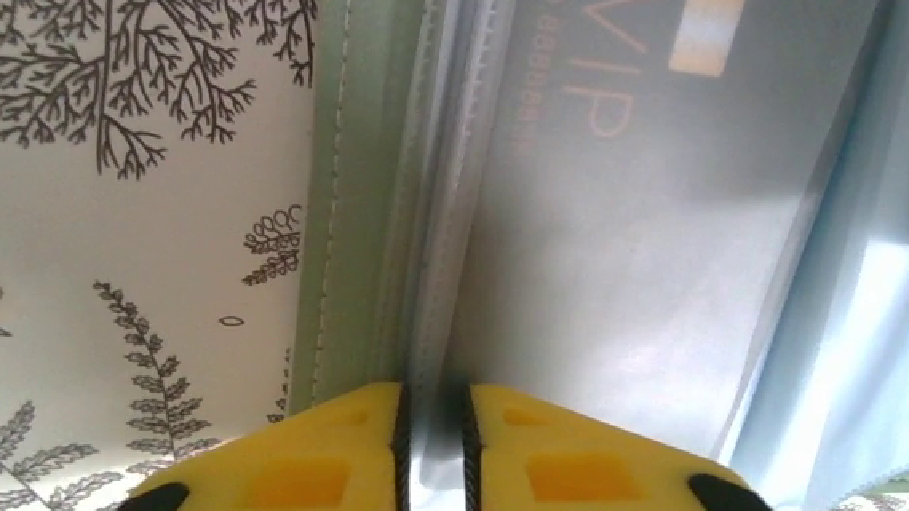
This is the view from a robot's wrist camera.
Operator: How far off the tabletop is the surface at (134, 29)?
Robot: about 0.0 cm
